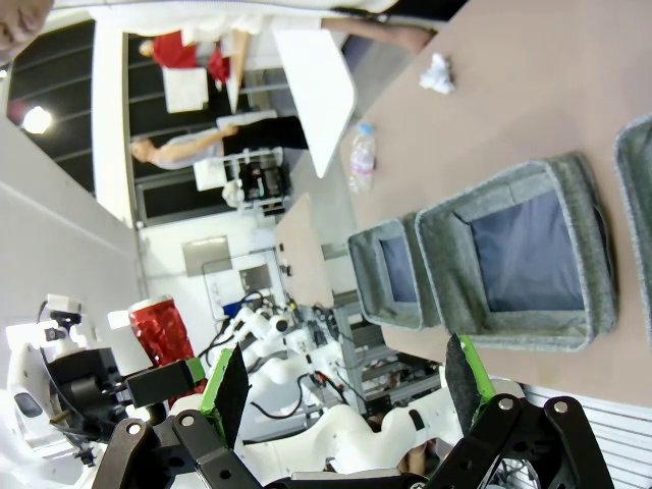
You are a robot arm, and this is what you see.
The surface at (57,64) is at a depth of 417.3 cm.
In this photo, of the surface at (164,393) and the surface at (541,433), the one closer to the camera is the surface at (541,433).
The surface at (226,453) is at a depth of 8.5 cm.
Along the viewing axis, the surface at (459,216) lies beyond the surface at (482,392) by 49.1 cm.
